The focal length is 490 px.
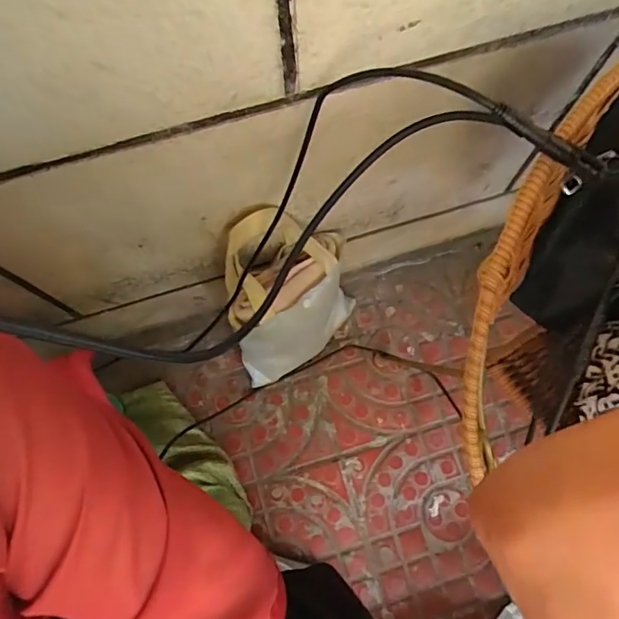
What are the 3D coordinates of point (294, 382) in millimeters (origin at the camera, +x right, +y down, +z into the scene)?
(-22, 110, 743)

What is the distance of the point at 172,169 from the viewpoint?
40.4cm

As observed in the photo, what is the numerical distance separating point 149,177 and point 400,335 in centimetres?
47.3

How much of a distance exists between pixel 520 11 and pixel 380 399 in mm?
519

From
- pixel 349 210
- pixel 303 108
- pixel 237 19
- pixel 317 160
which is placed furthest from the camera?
pixel 349 210

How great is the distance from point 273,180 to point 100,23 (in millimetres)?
217

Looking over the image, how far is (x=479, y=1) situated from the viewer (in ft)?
1.103

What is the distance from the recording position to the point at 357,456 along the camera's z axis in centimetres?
72.1

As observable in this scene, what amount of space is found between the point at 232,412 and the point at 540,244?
20.00 inches

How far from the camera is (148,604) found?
21.7 cm

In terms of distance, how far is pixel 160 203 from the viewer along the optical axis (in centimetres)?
44.8

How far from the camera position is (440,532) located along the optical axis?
69.9cm

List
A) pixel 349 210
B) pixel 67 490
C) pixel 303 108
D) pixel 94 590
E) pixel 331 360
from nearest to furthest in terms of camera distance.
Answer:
pixel 67 490, pixel 94 590, pixel 303 108, pixel 349 210, pixel 331 360

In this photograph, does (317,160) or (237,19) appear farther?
(317,160)

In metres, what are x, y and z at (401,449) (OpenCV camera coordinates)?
(0.136, 0.205, 0.722)

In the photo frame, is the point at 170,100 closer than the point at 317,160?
Yes

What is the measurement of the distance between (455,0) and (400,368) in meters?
0.511

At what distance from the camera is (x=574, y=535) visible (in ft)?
0.629

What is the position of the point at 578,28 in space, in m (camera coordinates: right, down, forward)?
(0.215, -0.224, 0.391)

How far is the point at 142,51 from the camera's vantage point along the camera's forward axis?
0.296m

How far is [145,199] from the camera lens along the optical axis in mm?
430

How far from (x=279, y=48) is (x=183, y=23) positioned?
6.7 centimetres

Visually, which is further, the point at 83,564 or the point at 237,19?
the point at 237,19
